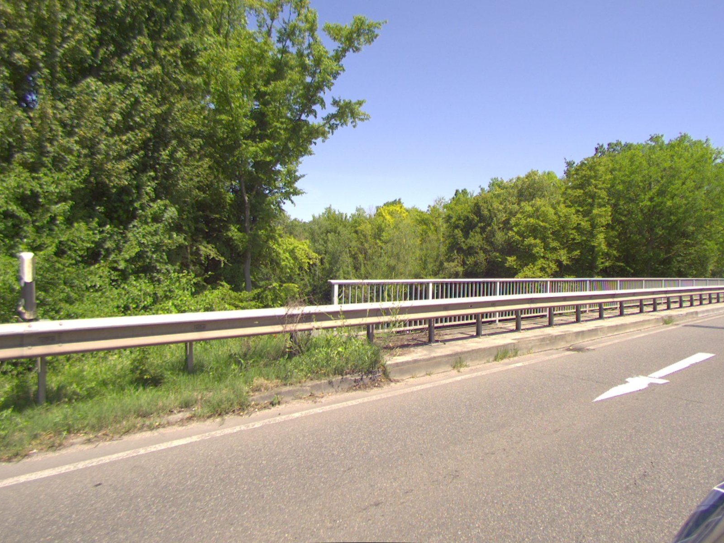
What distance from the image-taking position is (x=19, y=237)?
6.39 metres

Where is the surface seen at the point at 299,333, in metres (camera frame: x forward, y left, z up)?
(5.98, 0.83, -0.79)

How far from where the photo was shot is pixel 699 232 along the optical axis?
139 ft

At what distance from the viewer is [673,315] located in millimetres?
13077

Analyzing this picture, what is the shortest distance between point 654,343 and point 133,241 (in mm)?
10273

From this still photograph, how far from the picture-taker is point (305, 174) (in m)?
16.6

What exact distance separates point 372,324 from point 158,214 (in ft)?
18.9

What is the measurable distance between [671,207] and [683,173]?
14.7ft

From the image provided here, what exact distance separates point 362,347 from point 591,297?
3070cm

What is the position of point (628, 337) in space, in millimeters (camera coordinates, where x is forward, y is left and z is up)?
(10026, -5980, -1424)

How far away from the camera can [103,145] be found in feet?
24.1

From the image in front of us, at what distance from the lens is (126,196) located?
29.3 feet

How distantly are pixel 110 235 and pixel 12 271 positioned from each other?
118 inches

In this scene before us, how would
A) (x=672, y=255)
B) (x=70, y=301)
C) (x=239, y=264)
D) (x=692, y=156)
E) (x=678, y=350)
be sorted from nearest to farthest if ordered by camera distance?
(x=70, y=301)
(x=678, y=350)
(x=239, y=264)
(x=692, y=156)
(x=672, y=255)

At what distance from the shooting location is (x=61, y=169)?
732 cm

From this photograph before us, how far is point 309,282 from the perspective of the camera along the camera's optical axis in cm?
7164

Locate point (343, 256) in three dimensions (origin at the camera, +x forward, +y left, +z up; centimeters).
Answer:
(6273, 260, 197)

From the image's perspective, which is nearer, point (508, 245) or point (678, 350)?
point (678, 350)

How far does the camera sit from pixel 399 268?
49676 mm

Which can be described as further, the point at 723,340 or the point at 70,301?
the point at 723,340

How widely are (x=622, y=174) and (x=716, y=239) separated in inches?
353

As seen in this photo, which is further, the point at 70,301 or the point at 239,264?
the point at 239,264

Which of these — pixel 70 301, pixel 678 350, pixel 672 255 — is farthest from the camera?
pixel 672 255
